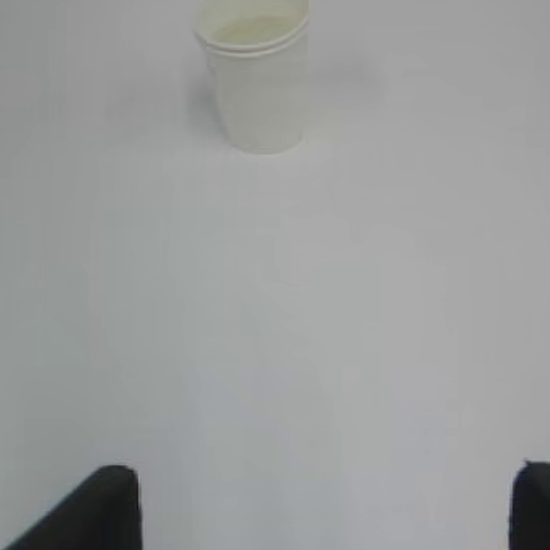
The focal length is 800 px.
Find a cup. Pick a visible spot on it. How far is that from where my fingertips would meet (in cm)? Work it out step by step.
Where the fingertips would meet: at (325, 524), depth ≈ 12.0 cm
Cup: at (251, 26), depth ≈ 50.3 cm
Ahead = object depth − fingertip depth = 50.3 − 12.0 = 38.3 cm
Right of the fingertips ≈ -3.9 cm
Down from the fingertips ≈ -21.1 cm
Distance = √(ahead² + right² + down²) = √(38.3² + (-3.9)² + (-21.1)²) = 43.9 cm
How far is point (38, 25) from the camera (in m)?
0.62
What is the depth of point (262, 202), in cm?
49.5
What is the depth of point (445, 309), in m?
0.44
